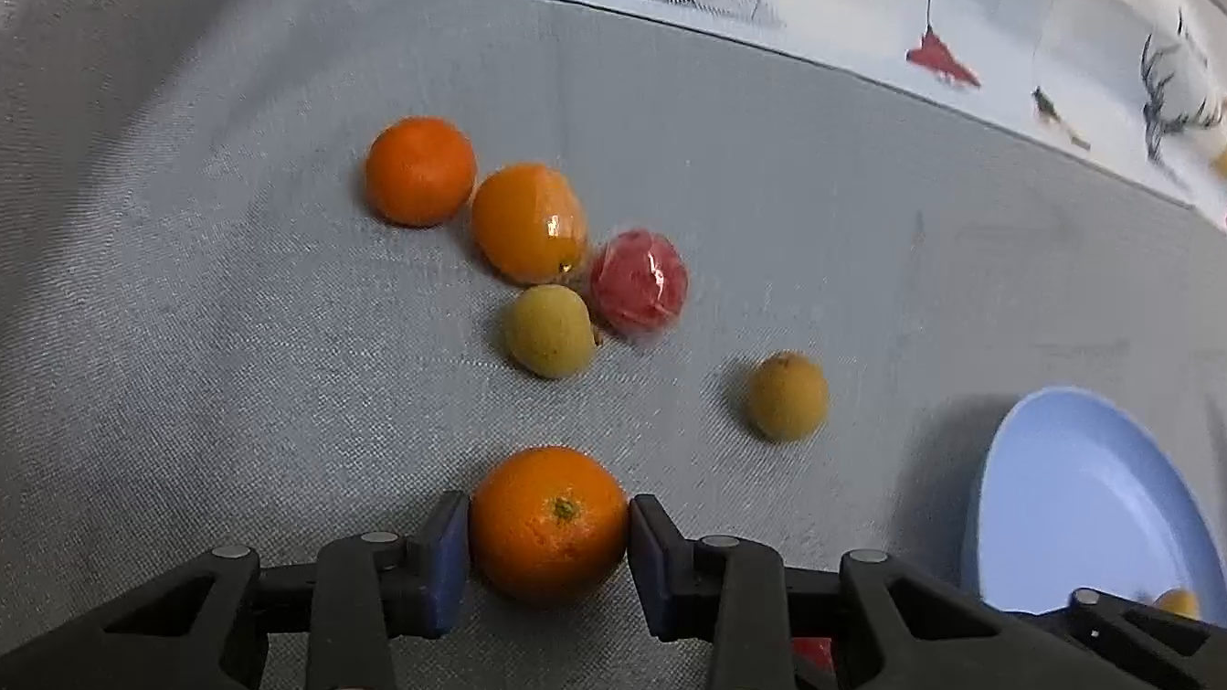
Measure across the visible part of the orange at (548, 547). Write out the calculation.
True span ≈ 3.5 cm
Opposite edges: (548, 447), (548, 605)
Apparent span = 605 − 447 = 158 px
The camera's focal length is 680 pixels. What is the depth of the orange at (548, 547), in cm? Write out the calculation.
Depth = focal length × true span ÷ apparent span = 680 × 3.5 ÷ 158 = 15.1 cm
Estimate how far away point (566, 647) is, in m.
0.157
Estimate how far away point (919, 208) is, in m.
0.315
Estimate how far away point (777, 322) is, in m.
0.242
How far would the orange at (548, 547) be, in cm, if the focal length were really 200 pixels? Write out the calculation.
Depth = focal length × true span ÷ apparent span = 200 × 3.5 ÷ 158 = 4.4 cm
